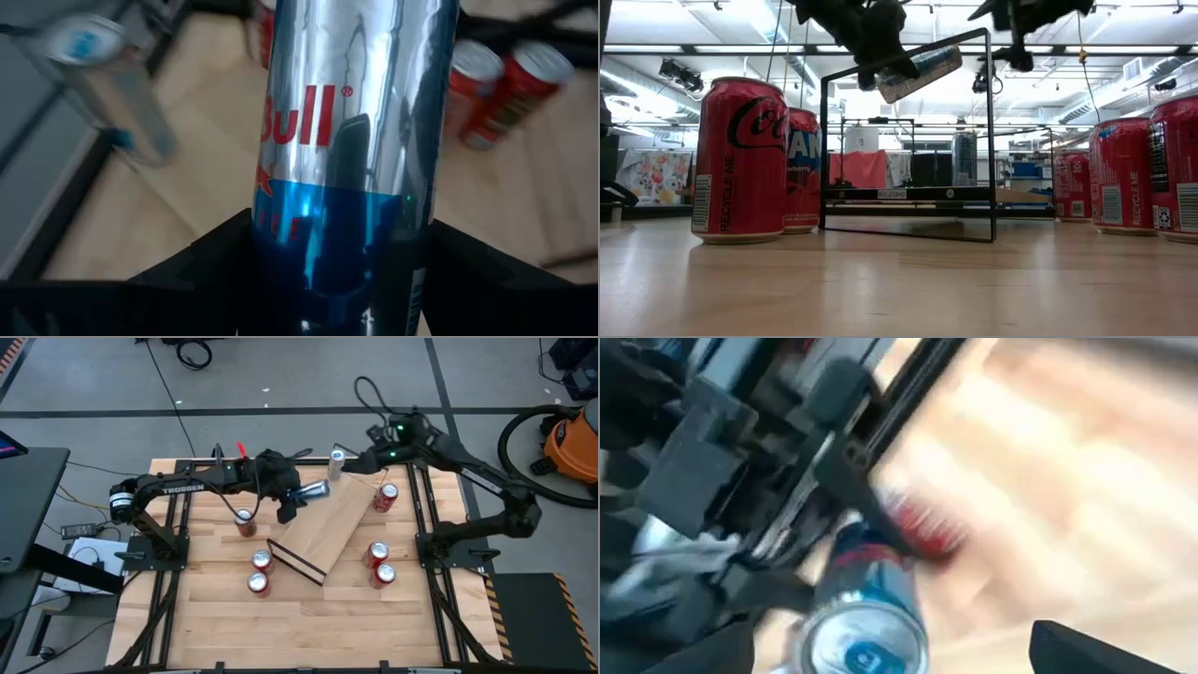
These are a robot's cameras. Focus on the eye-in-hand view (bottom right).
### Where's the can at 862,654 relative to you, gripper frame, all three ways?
0.7 cm left, 4.0 cm down, 5.6 cm forward

